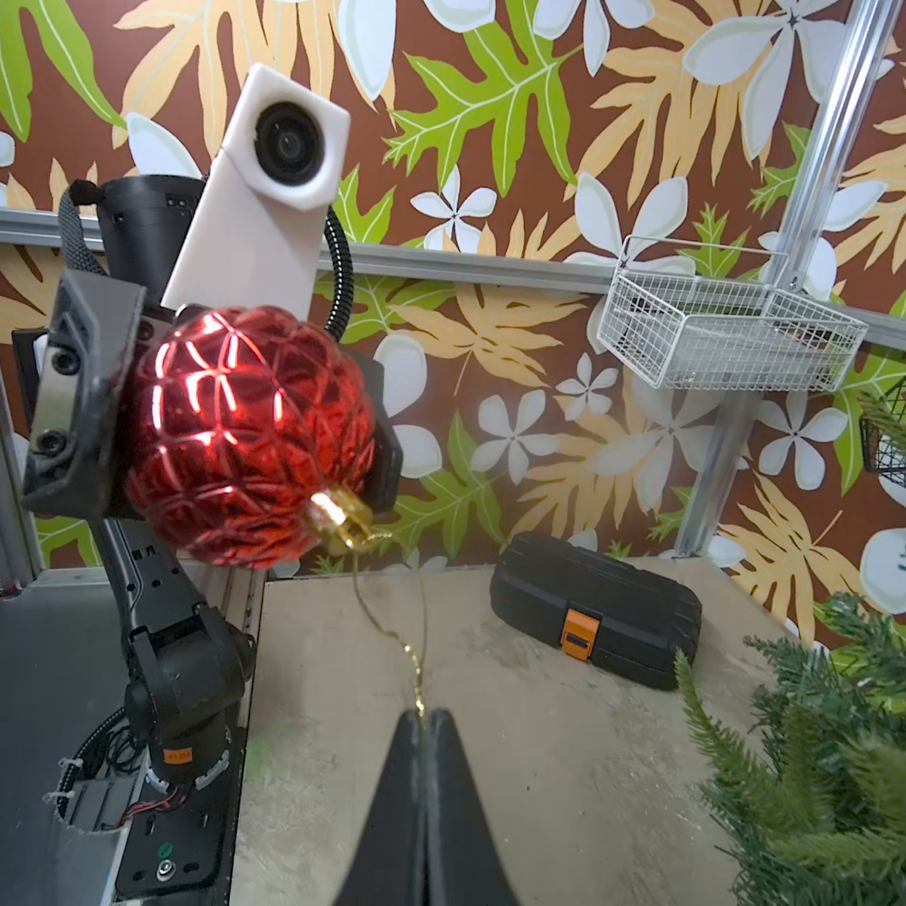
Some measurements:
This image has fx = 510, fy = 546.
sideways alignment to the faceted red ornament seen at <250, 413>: 3.3 centimetres left
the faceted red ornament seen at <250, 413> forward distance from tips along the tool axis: 2.6 centimetres
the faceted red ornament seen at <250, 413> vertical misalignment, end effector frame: 5.1 centimetres up
